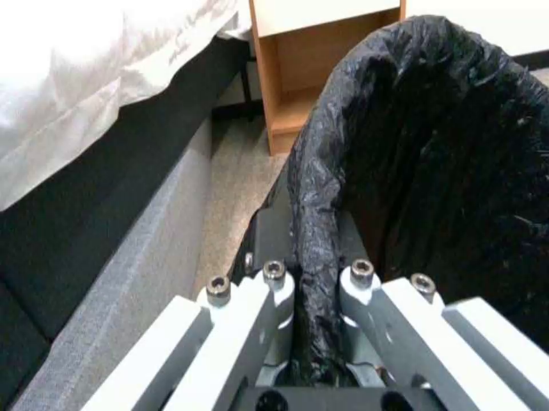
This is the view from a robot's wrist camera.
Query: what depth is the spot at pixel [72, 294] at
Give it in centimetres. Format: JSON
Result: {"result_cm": 29}
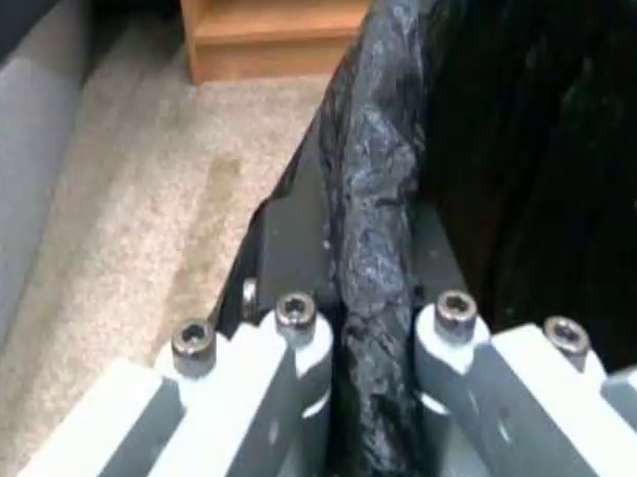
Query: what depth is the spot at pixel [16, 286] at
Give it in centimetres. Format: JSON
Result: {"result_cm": 54}
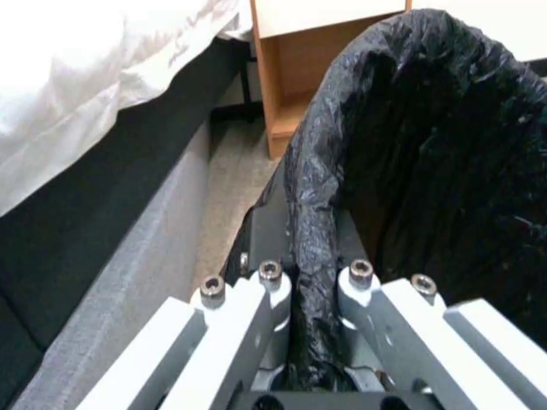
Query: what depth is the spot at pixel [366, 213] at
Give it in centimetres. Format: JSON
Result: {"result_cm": 19}
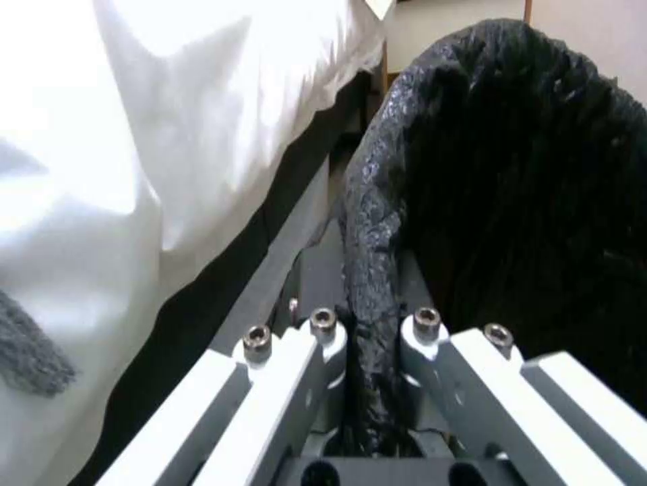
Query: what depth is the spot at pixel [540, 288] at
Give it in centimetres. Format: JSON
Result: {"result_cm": 20}
